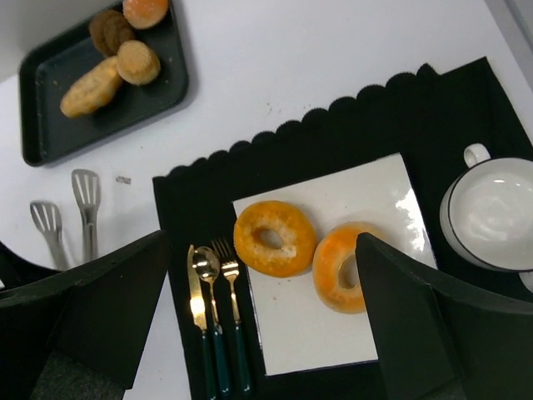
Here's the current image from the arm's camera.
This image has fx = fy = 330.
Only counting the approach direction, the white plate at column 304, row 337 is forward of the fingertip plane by 0.037 meters.
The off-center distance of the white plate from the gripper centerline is 0.040 meters to the right.
